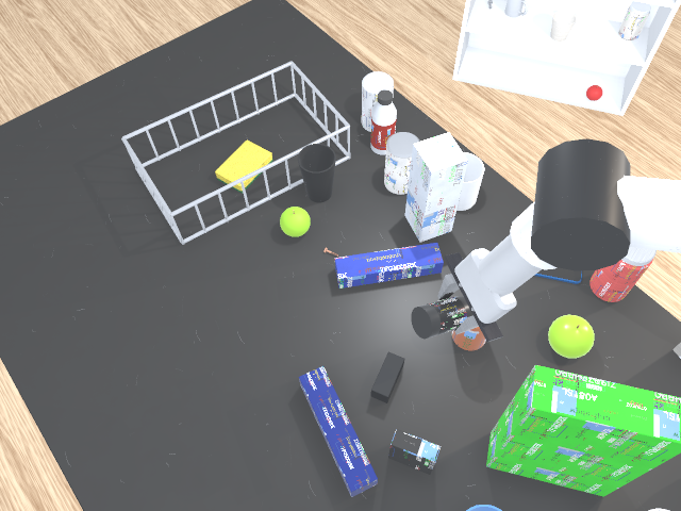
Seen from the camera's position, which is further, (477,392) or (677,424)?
(477,392)

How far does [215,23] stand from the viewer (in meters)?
1.567

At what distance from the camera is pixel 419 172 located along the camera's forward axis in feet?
3.530

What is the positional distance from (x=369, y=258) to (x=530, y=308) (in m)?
0.307

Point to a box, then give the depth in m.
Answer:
[388,265], 1.133 m

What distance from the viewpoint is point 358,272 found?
1.128 meters

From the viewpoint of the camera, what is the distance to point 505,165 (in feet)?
8.055

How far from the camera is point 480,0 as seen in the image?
2570mm

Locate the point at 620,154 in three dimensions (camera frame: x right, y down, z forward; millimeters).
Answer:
(270, -97, 594)

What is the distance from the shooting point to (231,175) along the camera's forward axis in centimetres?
127.0

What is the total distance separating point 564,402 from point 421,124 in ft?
2.615

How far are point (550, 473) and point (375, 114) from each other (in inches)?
28.76

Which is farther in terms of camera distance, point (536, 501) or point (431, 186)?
point (431, 186)

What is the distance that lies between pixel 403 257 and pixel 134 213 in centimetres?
55.7

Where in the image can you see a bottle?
(439, 316)

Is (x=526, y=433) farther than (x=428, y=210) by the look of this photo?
No

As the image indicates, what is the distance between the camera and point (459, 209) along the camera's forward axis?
1.238m

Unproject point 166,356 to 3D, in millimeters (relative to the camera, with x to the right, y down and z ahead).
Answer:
(-308, 178, 1090)

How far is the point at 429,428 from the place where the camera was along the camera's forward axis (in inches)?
39.86

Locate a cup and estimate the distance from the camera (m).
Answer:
(317,162), 1.238 m
